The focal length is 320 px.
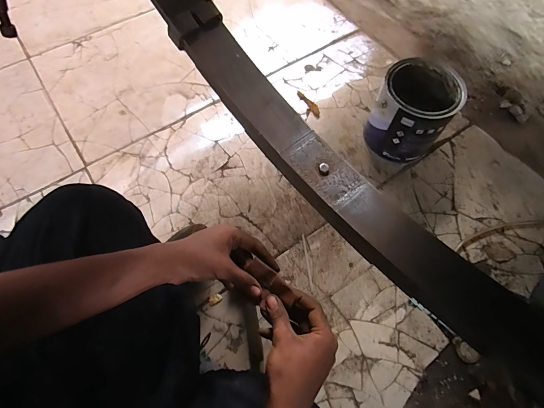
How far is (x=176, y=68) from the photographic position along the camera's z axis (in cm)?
80.2

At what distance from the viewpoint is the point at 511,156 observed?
2.230 ft

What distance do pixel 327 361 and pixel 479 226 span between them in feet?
1.479

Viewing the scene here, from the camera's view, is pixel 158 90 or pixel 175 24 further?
pixel 158 90

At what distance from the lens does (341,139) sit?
72.4 cm

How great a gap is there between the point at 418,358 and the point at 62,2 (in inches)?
48.50

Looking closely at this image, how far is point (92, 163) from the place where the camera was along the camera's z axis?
69.3 centimetres

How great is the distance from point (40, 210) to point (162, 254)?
18.5cm

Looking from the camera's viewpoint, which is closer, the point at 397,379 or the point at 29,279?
the point at 29,279

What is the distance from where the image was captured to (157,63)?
0.814 m

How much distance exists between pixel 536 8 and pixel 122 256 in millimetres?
1218

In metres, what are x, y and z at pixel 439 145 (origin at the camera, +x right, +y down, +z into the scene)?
(0.372, -0.130, 0.709)

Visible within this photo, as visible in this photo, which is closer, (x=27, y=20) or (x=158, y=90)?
(x=158, y=90)

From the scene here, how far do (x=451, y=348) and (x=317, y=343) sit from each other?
0.332m

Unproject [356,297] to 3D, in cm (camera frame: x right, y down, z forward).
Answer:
(15.4, 17.1, 58.1)

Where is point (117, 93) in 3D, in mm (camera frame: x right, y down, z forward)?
(-372, -265, 767)

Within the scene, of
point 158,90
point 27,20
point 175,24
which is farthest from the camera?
point 27,20

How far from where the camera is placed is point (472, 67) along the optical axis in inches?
31.09

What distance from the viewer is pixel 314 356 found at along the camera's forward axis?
0.355 m

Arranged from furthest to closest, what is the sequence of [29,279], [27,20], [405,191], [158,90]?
[27,20] → [158,90] → [405,191] → [29,279]

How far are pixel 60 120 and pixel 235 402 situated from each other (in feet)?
2.321

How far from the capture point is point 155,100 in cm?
76.3

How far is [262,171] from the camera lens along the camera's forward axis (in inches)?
27.30
